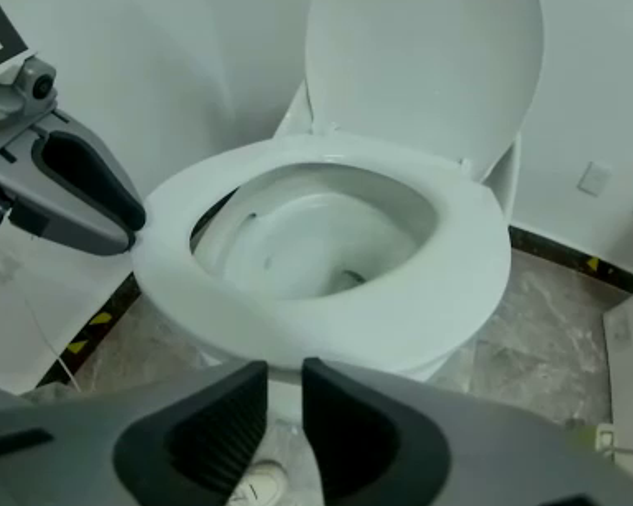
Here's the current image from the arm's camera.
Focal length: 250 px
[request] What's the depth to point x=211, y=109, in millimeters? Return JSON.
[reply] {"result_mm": 788}
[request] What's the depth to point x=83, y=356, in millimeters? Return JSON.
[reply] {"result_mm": 512}
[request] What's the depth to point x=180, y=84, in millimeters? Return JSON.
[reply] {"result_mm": 630}
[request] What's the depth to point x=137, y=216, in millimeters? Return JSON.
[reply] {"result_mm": 159}
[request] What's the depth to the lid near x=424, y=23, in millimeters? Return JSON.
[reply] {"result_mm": 277}
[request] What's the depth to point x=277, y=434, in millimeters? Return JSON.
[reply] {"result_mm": 513}
